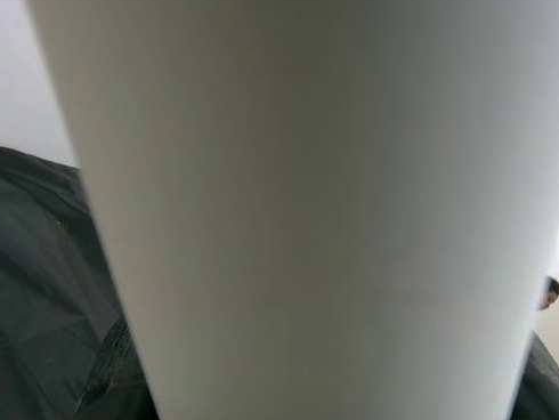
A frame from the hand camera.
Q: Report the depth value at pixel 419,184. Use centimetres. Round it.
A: About 5 cm.
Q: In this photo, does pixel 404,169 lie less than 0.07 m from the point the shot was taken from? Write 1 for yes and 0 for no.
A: 1
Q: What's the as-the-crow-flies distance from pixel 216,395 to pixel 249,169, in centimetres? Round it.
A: roughly 3 cm
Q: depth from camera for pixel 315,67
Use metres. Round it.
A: The camera is 0.04 m from pixel 315,67.
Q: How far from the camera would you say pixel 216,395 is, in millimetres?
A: 62 mm from the camera.
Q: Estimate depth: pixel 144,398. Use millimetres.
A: About 66 mm from the camera.
